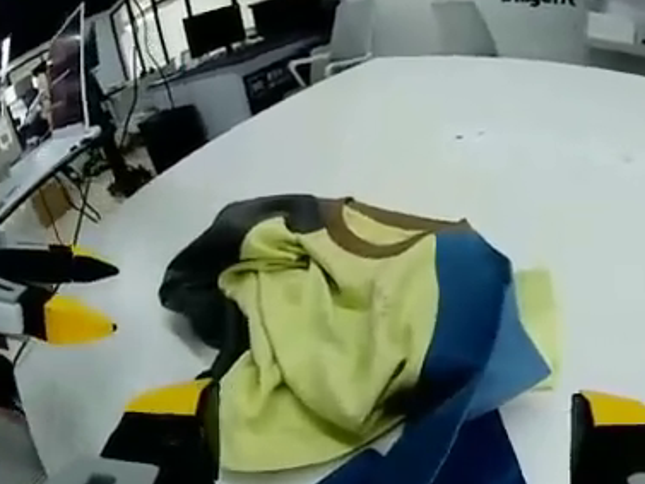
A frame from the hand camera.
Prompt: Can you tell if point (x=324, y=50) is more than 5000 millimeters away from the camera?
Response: no

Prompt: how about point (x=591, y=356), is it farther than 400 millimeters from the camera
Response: no

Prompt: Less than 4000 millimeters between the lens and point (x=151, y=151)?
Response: yes

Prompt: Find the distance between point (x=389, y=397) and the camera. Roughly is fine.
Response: ~173 millimeters

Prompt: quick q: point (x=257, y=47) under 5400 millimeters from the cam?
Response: yes

